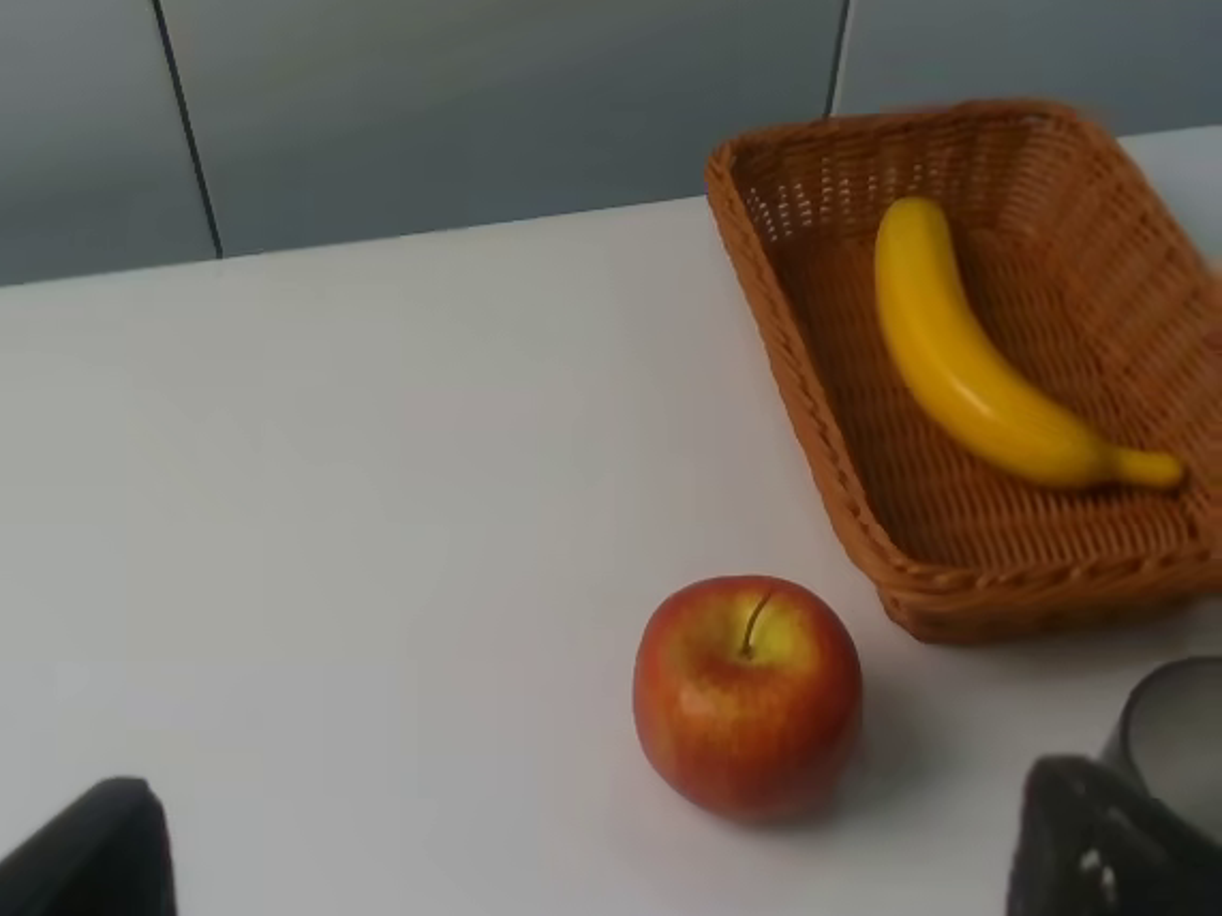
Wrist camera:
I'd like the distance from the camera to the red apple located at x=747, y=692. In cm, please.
41.8 cm

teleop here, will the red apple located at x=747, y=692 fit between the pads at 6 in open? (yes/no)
yes

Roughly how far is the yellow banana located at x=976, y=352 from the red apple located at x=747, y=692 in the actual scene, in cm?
21.4 cm

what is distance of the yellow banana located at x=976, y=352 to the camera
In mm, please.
549 mm

